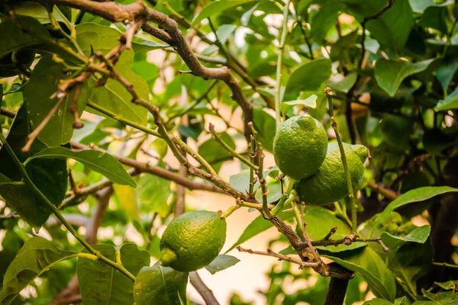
Operator: Whats the length of the thin twig at (278, 257)
(Unit: meters) Roughly is fine. Number only.
Robot: 0.07
Operator: How long is the dark green leaf at (92, 162) physically, in meters? Roughly is fine. Number only.
Robot: 0.09
Operator: What is the length of the green lemon at (333, 175) at its widest or tallest, whichever is longer, in meters? Roughly is fine. Number only.
Robot: 0.07
Operator: How much does the lemon stem at (343, 157) measure along its longest side, in meters? Roughly is fine. Number only.
Robot: 0.13
